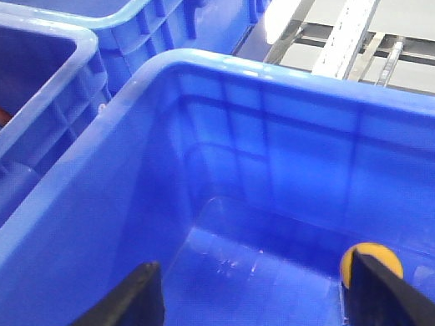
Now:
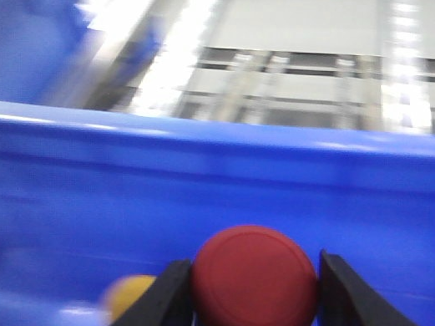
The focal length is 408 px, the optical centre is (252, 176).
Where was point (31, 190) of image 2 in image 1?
[269, 147]
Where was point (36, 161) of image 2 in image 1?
[292, 122]
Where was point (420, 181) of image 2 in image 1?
out of view
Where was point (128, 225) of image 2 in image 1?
[343, 190]
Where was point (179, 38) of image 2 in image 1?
[351, 17]
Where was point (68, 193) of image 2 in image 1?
[302, 154]
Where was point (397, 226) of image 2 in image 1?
out of view
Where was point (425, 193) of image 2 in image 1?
out of view
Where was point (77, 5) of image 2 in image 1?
out of view
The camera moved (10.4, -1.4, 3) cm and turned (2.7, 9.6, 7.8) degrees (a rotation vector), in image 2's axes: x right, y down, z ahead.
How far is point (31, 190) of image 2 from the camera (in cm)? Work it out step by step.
Match in image 1: (269, 147)
Lens distortion: small
Corrected for the turn = (269, 147) rotated by (-2.7, -9.6, -7.8) degrees = (198, 169)
Disparity in x = 198 - 31 = 167 px
Pixels from centre = 198 - 252 = -54 px
Depth = (focal length * move right - pixels from centre * move ahead) / disparity = (408 * 10.4 - (-54) * 3) / 167 = (4243.2 - (-162)) / 167 = 4405.2 / 167 = 26.4 cm
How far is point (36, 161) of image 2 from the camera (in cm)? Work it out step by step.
Match in image 1: (292, 122)
Lens distortion: small
Corrected for the turn = (292, 122) rotated by (-2.7, -9.6, -7.8) degrees = (217, 141)
Disparity in x = 217 - 36 = 181 px
Pixels from centre = 217 - 252 = -35 px
Depth = (focal length * move right - pixels from centre * move ahead) / disparity = (408 * 10.4 - (-35) * 3) / 181 = (4243.2 - (-105)) / 181 = 4348.2 / 181 = 24.0 cm
